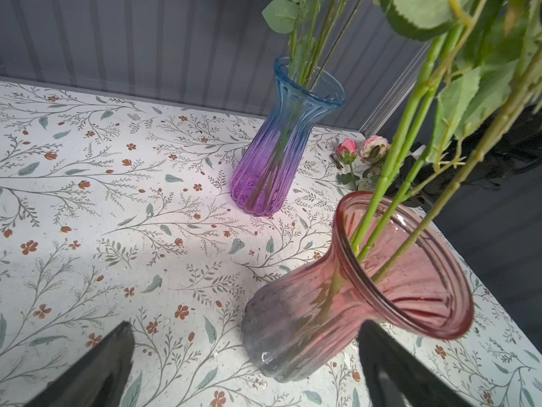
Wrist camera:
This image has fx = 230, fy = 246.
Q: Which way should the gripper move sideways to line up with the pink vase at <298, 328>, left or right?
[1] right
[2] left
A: [1] right
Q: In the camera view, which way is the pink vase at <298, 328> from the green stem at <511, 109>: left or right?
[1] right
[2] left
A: [2] left
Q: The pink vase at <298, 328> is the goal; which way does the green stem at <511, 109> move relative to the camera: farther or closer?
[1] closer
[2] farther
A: [2] farther
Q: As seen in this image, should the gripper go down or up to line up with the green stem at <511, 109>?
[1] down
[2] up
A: [2] up
